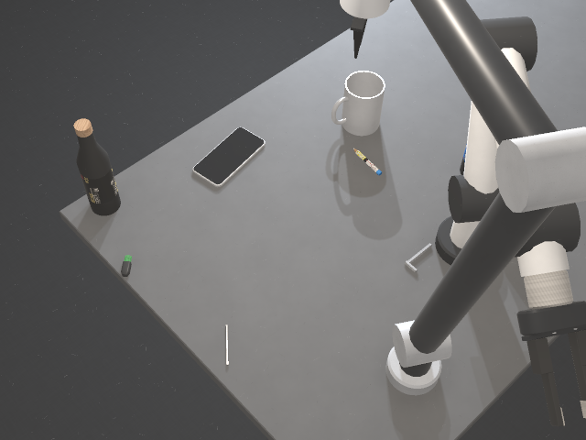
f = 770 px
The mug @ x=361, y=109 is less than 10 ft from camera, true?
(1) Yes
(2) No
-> (1) Yes
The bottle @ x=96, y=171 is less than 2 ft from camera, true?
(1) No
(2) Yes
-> (1) No
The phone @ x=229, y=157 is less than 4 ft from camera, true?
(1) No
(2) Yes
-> (1) No
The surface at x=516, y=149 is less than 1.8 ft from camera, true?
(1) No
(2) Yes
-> (1) No
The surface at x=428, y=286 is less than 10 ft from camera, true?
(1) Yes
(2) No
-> (1) Yes
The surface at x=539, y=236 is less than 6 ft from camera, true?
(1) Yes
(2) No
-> (1) Yes
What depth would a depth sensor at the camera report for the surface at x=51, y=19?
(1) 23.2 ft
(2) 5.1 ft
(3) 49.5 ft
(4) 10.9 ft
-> (4) 10.9 ft
